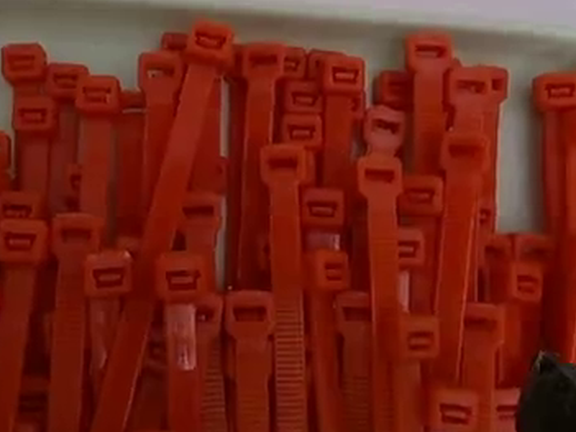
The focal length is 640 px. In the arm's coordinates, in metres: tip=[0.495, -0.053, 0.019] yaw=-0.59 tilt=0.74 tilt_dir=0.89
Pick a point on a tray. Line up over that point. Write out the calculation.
Tray: pixel (160, 7)
Going straight down, the gripper lands at: (199, 383)
Gap right in the picture ≈ -0.008 m
Gap up in the picture ≈ 0.080 m
Picture right, in the arm's axes = (cos(yaw), sin(yaw)) = (cos(-0.59), sin(-0.59)) = (0.831, -0.556)
Picture up, in the arm's axes = (-sin(yaw), cos(yaw)) = (0.556, 0.831)
Move = gap right · picture right + gap up · picture up = -0.008 · (0.831, -0.556) + 0.080 · (0.556, 0.831) = (0.038, 0.071) m
Goal = tip + move = (0.495, -0.053) + (0.038, 0.071) = (0.533, 0.018) m
Distance to move = √(0.038² + 0.071²) = 0.081 m
Lined up to begin with (within 0.02 m)? 0.081 ≥ 0.02, so no
